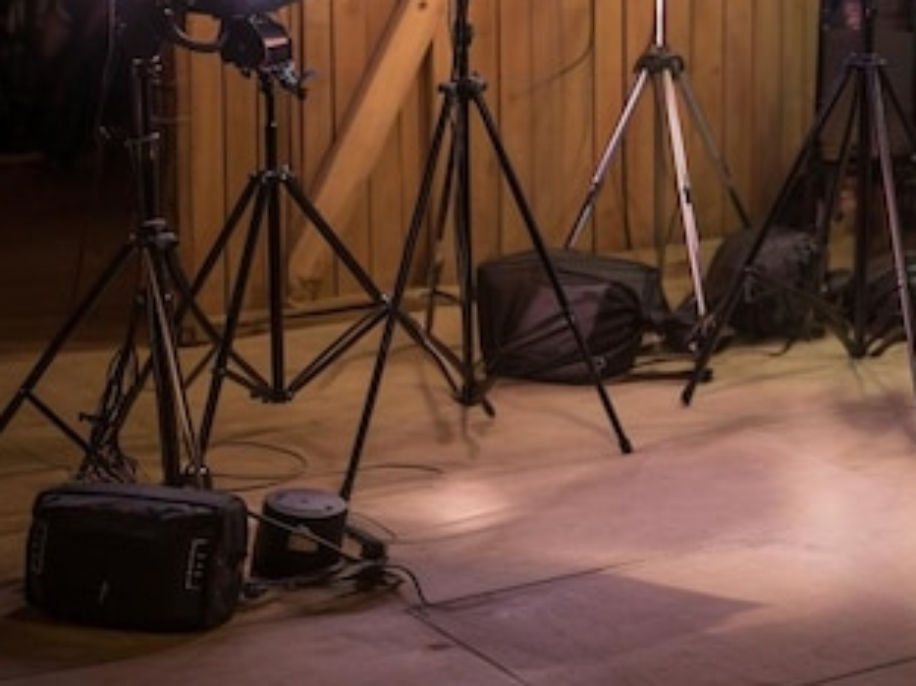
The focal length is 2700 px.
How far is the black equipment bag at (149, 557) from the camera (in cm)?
473.0
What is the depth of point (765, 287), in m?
6.936
